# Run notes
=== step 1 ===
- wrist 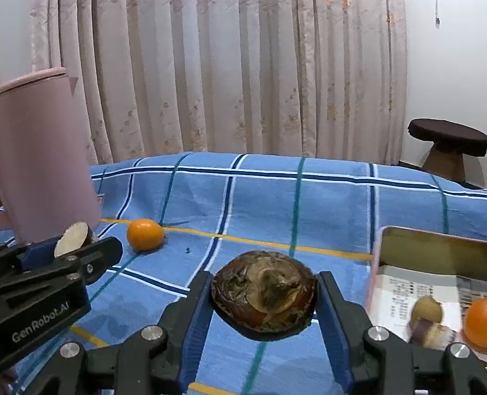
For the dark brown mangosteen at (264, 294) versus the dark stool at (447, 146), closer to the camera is the dark brown mangosteen.
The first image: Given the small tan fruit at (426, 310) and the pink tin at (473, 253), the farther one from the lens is the pink tin.
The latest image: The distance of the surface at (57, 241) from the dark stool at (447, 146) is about 2.006 m.
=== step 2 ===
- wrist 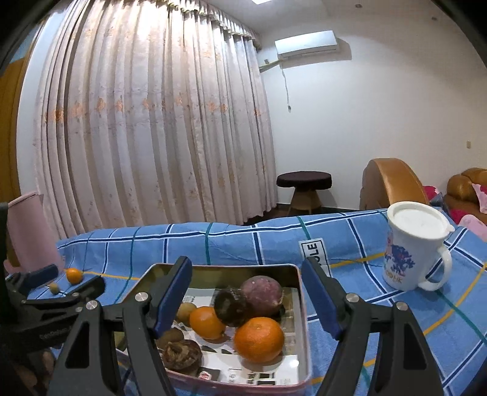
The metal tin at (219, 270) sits 0.227 m from the camera.
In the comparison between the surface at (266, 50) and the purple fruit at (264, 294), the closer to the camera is the purple fruit at (264, 294).
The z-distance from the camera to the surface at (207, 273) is 0.233 m.
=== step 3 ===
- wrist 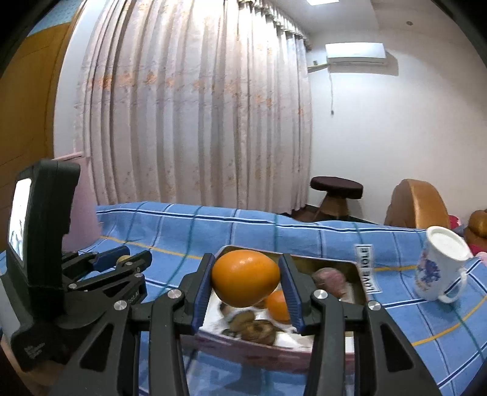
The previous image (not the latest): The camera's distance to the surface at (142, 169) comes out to 1.068 m.
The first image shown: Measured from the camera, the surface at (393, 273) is 0.221 m away.
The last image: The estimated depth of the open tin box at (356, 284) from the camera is 0.204 m.
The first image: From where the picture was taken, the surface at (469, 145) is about 1.366 m away.
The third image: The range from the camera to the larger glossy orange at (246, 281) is 0.096 m.
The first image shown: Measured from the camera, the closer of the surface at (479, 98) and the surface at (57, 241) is the surface at (57, 241).
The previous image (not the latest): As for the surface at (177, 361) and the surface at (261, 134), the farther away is the surface at (261, 134).
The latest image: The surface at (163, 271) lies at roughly 0.275 m from the camera.
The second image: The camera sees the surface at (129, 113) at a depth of 0.928 m.
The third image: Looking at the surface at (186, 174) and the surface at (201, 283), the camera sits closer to the surface at (201, 283).
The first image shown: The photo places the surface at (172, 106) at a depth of 0.960 m.
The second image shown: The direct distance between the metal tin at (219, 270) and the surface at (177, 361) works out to 0.128 m.
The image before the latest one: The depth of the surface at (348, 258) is 0.239 m.
